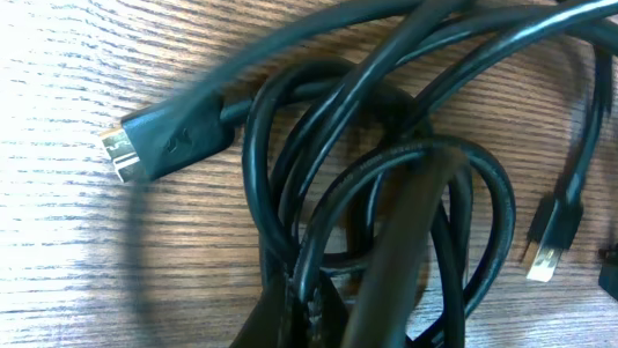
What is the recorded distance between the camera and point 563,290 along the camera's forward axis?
15.9 cm

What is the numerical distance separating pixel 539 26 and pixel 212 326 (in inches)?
4.34

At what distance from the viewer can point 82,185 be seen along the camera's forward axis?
0.084 meters

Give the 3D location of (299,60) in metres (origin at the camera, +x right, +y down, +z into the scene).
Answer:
(-0.002, -0.026, 0.086)

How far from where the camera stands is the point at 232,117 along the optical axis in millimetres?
86

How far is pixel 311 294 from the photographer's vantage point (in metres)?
0.080

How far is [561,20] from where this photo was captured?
0.261 ft

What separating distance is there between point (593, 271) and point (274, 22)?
6.66 inches

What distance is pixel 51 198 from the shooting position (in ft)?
0.272

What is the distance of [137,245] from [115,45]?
0.047 m

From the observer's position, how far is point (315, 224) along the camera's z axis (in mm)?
84

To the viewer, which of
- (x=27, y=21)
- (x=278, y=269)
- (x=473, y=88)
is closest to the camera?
(x=27, y=21)

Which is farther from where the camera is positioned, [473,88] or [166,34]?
[473,88]

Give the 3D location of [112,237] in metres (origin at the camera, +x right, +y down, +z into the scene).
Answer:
(-0.047, 0.015, 0.090)

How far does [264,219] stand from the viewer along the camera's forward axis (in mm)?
84

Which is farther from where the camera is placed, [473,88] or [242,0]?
[473,88]

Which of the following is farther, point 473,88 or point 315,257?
point 473,88

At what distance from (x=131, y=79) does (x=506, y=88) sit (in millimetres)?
110

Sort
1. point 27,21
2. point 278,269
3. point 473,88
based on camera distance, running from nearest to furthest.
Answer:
1. point 27,21
2. point 278,269
3. point 473,88

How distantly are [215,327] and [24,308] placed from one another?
46mm

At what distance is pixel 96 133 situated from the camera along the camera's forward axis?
8.3cm

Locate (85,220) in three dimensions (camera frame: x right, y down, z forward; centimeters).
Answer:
(-5.2, 1.1, 8.7)
